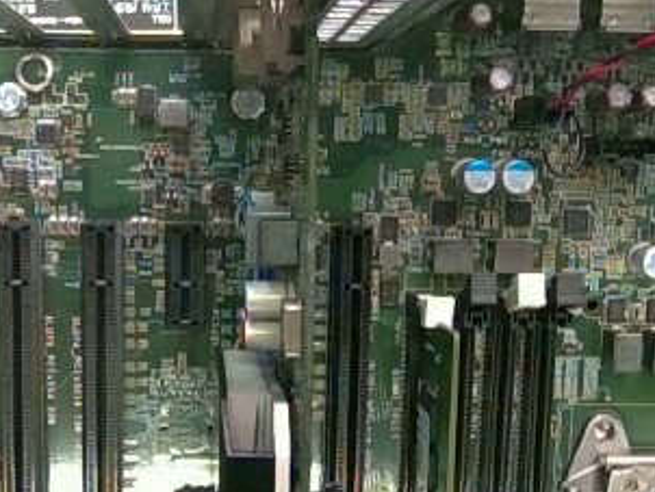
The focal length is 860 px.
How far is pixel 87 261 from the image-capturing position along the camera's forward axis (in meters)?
0.206

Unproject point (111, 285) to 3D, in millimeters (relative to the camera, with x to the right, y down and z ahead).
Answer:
(-53, 10, 206)

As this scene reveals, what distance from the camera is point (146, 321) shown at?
21.1 cm

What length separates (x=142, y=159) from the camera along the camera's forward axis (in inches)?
8.17

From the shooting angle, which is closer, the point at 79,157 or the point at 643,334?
the point at 79,157

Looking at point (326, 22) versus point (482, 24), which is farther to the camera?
point (482, 24)

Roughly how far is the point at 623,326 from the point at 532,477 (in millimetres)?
45

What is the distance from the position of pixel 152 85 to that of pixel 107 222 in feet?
0.116

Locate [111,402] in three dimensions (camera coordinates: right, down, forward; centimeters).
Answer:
(-5.5, 4.0, 21.1)

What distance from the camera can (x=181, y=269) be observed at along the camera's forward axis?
8.22 inches

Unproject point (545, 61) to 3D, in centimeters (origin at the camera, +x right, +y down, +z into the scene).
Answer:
(5.3, -4.5, 21.7)

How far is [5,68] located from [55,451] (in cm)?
9.7

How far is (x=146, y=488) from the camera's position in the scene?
214mm

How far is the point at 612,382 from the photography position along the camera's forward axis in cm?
22.8

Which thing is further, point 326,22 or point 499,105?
point 499,105

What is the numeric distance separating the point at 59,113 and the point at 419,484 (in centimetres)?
13.1

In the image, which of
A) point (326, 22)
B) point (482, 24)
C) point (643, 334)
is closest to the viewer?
point (326, 22)

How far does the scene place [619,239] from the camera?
8.86 inches

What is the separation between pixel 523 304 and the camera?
204 mm

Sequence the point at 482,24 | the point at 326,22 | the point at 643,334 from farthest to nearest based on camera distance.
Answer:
the point at 643,334, the point at 482,24, the point at 326,22

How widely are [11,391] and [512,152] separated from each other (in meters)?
0.139

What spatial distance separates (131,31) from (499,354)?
0.120 m

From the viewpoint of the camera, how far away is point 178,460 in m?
0.215
